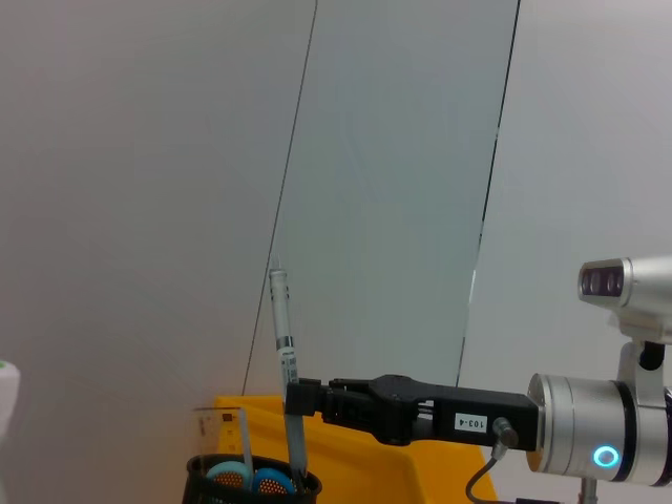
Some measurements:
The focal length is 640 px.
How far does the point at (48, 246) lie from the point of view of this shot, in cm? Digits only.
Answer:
43.4
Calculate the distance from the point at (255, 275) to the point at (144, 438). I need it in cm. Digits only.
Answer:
16.7
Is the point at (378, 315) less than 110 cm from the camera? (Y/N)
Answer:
Y
